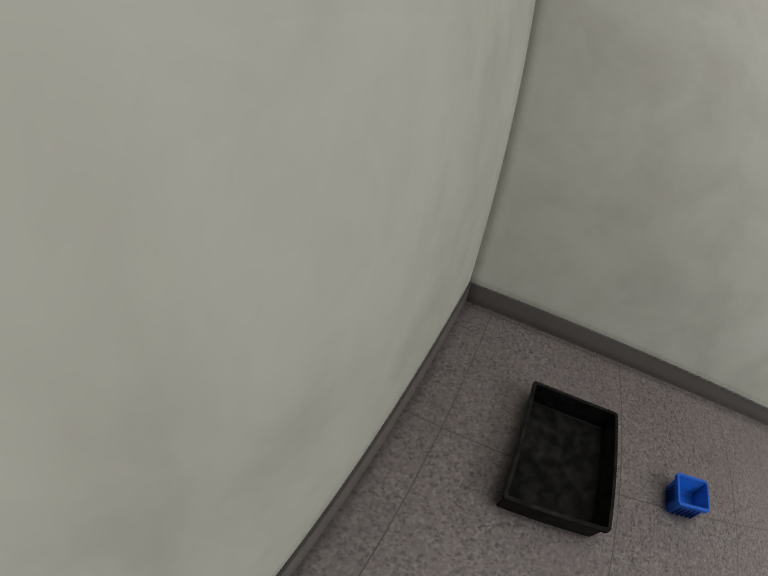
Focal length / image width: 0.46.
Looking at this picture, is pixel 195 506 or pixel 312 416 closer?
pixel 195 506

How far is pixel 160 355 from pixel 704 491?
1.379 meters

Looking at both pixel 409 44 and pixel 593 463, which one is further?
pixel 593 463

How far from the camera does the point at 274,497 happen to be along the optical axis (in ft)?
1.177

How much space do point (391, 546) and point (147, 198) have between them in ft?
2.667

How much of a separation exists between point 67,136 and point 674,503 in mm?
1322

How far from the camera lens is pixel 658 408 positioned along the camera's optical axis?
100.4 centimetres

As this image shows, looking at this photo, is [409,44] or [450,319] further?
[450,319]

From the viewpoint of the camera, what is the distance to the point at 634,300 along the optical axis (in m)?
1.075

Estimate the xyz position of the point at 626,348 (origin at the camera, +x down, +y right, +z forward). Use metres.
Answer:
(0.244, 0.978, 1.161)

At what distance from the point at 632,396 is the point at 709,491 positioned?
0.509 metres

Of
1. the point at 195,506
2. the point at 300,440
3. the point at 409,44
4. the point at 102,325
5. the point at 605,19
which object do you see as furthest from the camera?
the point at 605,19

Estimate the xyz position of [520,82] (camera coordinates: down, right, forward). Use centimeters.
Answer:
(-65.8, 43.7, 92.8)

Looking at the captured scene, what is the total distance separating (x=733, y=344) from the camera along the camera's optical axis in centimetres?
89.6

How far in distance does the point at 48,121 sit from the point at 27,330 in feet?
0.252

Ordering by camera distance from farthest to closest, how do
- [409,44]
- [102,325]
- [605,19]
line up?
[605,19] > [409,44] > [102,325]

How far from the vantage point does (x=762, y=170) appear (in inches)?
24.02

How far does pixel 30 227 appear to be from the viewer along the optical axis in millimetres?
76

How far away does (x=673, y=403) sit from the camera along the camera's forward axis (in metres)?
1.023

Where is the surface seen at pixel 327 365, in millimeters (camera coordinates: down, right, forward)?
(84, -61, 368)

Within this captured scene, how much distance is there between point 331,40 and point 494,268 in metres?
1.223

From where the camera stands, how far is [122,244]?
117mm

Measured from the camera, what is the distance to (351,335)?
0.401 m
